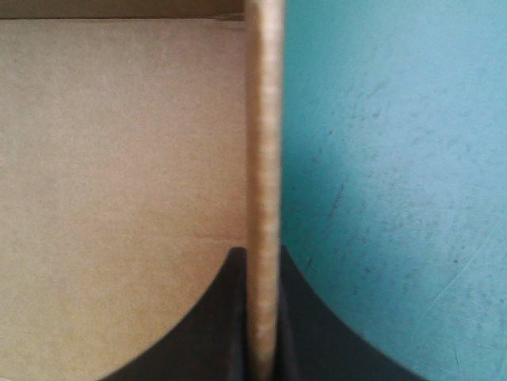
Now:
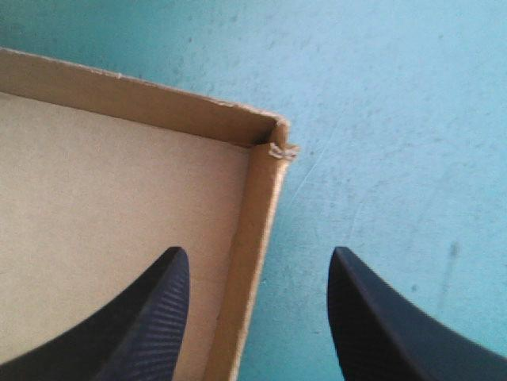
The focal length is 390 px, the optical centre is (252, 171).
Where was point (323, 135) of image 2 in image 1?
[470, 243]
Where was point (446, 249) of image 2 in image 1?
out of view
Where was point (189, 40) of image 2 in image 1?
[332, 131]
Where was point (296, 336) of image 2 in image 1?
out of view
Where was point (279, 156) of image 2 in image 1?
moved
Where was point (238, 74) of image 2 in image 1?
[377, 167]
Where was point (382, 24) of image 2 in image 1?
out of view
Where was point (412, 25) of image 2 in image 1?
out of view
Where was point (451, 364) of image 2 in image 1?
on the gripper
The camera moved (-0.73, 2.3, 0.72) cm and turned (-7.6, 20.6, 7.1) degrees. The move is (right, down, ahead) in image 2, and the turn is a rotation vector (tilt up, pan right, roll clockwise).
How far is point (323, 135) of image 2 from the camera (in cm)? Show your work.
Same point in image 1: (470, 243)
Lens distortion: small
Without the rotation = (470, 243) rotated by (7.6, -20.6, -7.1) degrees = (313, 169)
Disparity in y = 169 - 135 = 34 px
Pixels from centre = 169 - 171 = -2 px
Depth = (focal length * move down - pixels from centre * move ahead) / disparity = (390 * 2.3 - (-2) * 0.72) / 34 = (897 - (-1.44)) / 34 = 898.44 / 34 = 26.4 cm
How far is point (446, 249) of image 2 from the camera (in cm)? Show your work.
Same point in image 1: out of view, so can't triangulate
Estimated depth: about 27.3 cm
